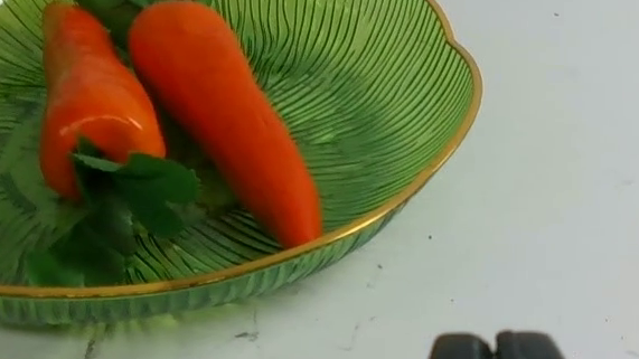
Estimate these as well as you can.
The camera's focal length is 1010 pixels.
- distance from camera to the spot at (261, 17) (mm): 466
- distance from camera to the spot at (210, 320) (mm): 335
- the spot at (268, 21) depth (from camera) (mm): 465
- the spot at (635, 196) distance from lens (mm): 385
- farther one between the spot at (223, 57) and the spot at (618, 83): spot at (618, 83)
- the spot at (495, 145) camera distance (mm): 414
